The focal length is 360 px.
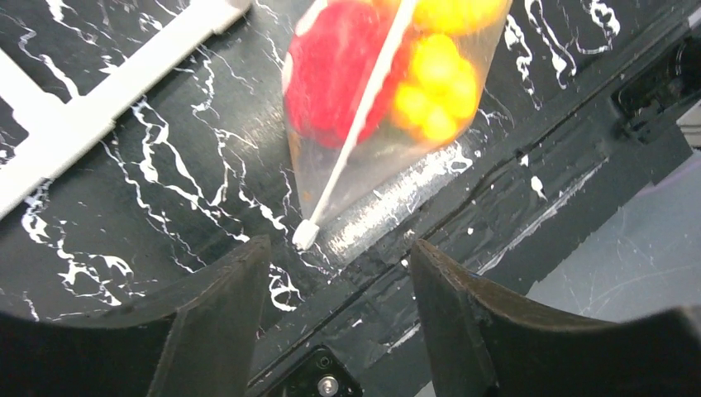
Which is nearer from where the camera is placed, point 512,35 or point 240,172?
point 240,172

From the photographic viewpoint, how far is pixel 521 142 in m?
0.380

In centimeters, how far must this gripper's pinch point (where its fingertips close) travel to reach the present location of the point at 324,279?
21.0

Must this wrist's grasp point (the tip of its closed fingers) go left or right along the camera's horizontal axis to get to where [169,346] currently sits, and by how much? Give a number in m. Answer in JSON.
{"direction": "left", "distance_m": 0.030}

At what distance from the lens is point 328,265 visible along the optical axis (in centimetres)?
35.1

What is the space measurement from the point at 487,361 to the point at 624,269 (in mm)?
441

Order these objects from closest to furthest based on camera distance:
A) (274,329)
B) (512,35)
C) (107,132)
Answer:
1. (107,132)
2. (274,329)
3. (512,35)

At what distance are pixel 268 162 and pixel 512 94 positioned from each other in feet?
0.862

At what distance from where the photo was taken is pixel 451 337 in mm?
96

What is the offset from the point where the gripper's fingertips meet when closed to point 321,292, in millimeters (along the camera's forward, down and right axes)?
(202, 71, -19)

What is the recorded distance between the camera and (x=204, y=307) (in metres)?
0.082

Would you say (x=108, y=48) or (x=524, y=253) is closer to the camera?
(x=108, y=48)

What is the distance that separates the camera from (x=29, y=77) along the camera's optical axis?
28.9cm

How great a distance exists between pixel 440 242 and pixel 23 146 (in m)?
0.376

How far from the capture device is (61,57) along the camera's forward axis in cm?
30.7

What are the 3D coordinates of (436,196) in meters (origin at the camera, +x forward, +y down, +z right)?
(0.367, -0.006, 0.095)

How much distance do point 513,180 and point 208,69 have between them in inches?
12.82

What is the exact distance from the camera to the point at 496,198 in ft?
1.240

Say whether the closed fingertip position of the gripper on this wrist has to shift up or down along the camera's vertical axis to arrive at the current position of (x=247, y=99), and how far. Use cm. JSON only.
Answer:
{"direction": "up", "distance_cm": 11.3}

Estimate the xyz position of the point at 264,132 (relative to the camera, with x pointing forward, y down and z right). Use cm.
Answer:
(33.6, -6.5, -7.5)

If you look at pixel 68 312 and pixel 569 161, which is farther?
pixel 569 161

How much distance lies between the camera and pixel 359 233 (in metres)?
0.355

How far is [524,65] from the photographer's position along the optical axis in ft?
1.232

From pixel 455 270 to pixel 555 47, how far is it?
0.386 m

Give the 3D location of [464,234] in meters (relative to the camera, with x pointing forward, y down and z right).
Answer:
(0.374, 0.034, 0.126)

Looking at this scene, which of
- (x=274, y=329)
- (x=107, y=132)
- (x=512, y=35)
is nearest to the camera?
(x=107, y=132)

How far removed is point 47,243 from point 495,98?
44.8 cm
